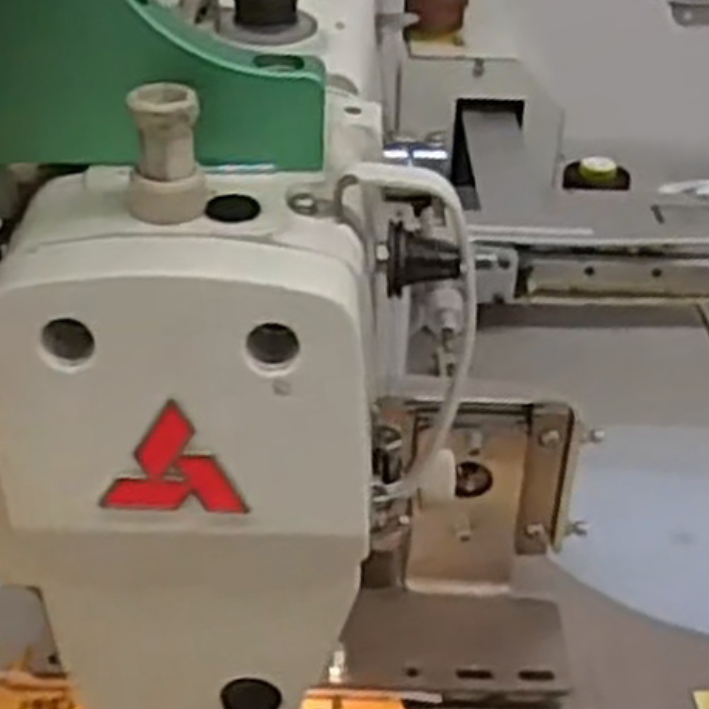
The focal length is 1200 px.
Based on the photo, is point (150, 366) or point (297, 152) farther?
point (297, 152)

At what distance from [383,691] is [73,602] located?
0.594 ft

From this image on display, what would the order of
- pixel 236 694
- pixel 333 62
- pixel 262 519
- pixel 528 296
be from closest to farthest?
pixel 262 519 → pixel 236 694 → pixel 333 62 → pixel 528 296

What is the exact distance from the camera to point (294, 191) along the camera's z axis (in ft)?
1.033

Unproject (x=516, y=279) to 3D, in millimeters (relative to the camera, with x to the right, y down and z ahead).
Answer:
(95, -44, 704)

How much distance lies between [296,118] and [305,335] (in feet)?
0.228

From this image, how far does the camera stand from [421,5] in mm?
865

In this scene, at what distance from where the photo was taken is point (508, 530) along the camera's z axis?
514mm

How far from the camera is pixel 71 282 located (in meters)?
0.280

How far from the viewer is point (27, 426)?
300mm

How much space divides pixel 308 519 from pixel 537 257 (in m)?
0.423

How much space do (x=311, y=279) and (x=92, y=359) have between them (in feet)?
0.188

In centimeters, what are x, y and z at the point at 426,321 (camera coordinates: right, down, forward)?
(3.4, -1.6, 56.7)

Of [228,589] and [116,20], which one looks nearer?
[116,20]

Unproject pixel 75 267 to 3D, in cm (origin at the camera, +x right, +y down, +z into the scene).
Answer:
(-6.7, -2.1, 28.3)

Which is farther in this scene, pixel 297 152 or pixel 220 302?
pixel 297 152

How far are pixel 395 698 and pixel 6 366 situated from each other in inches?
10.15

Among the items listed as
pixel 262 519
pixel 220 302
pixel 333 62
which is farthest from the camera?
pixel 333 62

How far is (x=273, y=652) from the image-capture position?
35.8 cm

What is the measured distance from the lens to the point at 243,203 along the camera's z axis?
30.5cm

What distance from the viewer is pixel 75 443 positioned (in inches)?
11.85

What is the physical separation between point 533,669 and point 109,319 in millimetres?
281

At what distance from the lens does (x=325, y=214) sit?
1.034 ft
